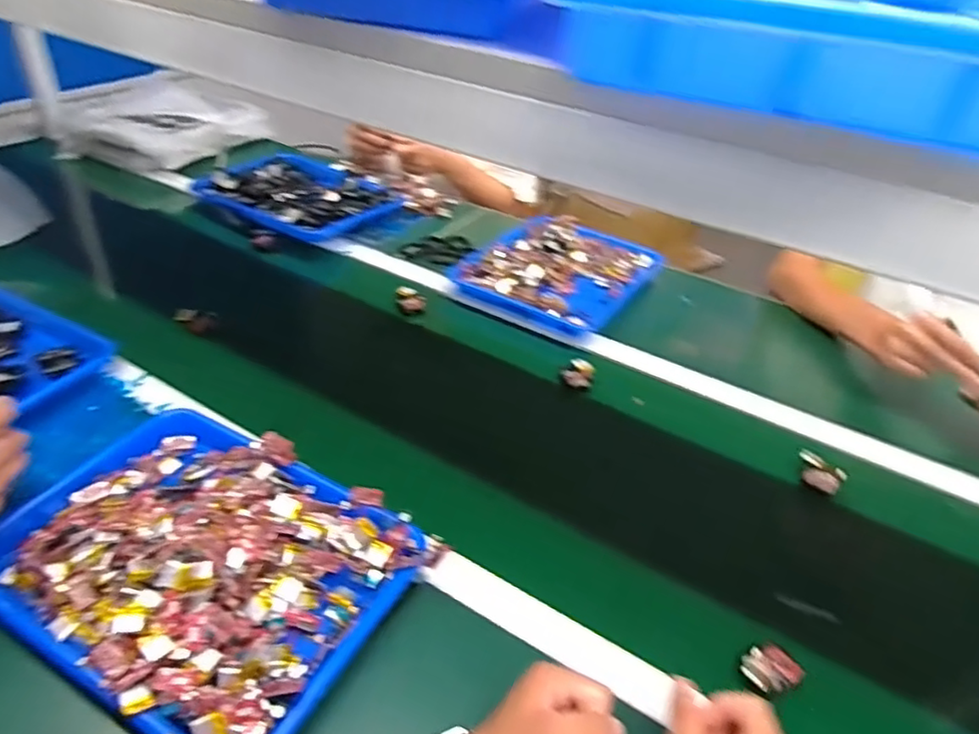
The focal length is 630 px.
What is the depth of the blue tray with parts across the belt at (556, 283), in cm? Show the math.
Edges: (450, 279), (663, 261)
Real size: about 33.9 cm
Apparent size = sqrt((663 - 450)^2 + (279 - 261)^2) = 214 px
Distance from the camera = focal length * real size / apparent size = 630 * 33.9 / 214 = 99.8 cm
